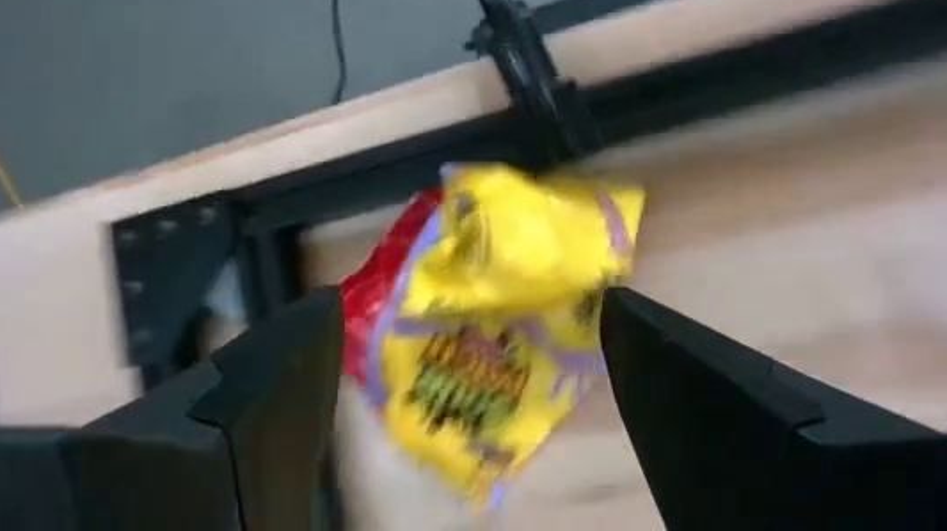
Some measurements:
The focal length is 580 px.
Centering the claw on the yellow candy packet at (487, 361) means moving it nine millimetres right and fifty-two millimetres down.
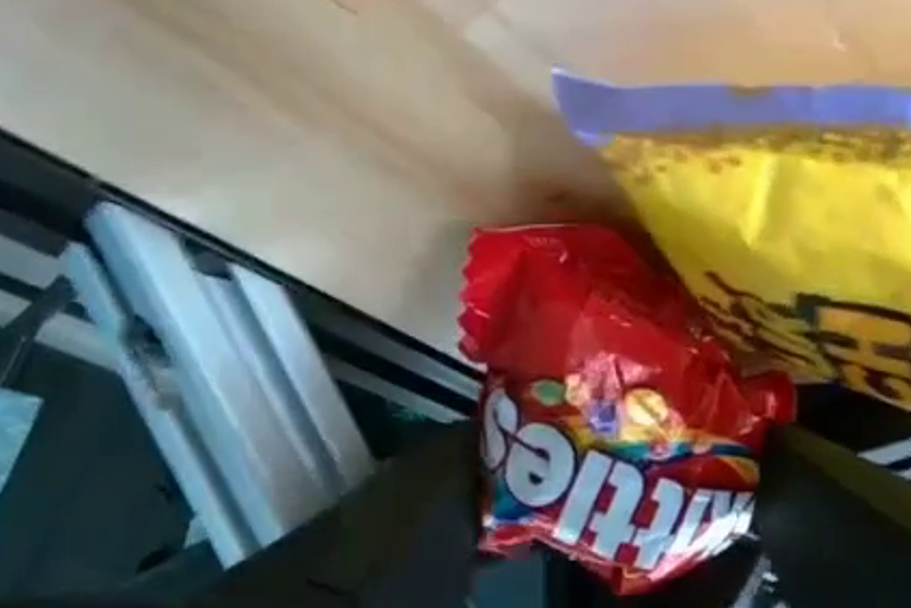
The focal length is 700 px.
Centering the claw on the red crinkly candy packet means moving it two millimetres left and thirteen millimetres up.
